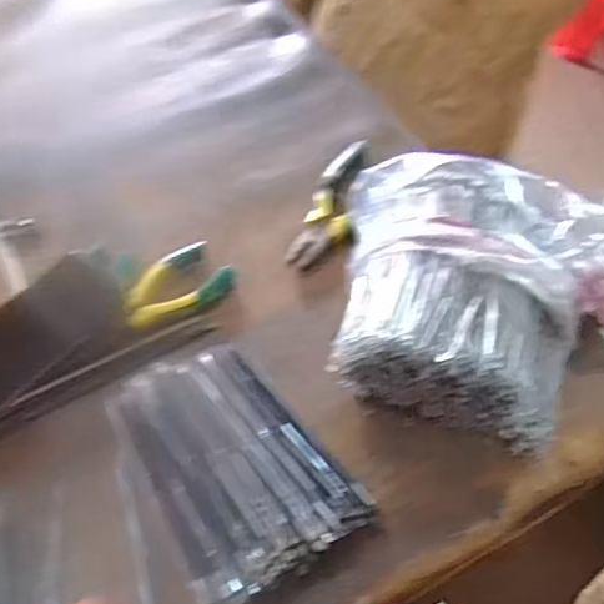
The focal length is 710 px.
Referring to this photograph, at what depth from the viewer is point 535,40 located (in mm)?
1063

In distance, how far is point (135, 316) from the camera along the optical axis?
23.13 inches

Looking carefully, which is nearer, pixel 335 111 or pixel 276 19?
pixel 335 111

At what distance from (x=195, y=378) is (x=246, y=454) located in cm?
8.0

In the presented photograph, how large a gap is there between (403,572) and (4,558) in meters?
0.277

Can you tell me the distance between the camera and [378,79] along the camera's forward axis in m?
1.201

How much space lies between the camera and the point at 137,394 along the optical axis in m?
0.535

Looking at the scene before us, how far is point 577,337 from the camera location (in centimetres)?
55.0

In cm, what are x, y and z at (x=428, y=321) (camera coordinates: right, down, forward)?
(8.9, 1.6, 49.2)

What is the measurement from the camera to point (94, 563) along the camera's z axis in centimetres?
47.7

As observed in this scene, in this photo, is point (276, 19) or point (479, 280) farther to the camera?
point (276, 19)

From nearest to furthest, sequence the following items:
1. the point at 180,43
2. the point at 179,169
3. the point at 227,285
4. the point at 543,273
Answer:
the point at 543,273
the point at 227,285
the point at 179,169
the point at 180,43

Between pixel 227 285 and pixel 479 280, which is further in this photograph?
pixel 227 285

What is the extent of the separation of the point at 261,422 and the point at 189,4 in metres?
0.566

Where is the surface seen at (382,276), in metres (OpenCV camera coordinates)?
(0.061, -0.015, 0.538)

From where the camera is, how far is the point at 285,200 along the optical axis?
2.317 feet

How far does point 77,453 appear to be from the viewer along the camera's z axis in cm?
53.5

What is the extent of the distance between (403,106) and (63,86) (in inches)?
22.81

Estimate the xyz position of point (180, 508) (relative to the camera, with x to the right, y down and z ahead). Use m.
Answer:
(-0.083, 0.144, 0.477)

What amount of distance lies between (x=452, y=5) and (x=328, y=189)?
543mm

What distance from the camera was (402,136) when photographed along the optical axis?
2.481 ft

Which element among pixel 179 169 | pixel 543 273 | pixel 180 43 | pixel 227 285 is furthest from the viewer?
pixel 180 43

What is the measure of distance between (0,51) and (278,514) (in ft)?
2.076
